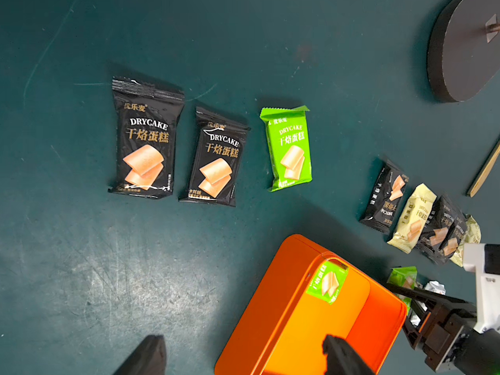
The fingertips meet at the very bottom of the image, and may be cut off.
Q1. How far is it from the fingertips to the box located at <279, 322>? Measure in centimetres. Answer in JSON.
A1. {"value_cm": 16.5}

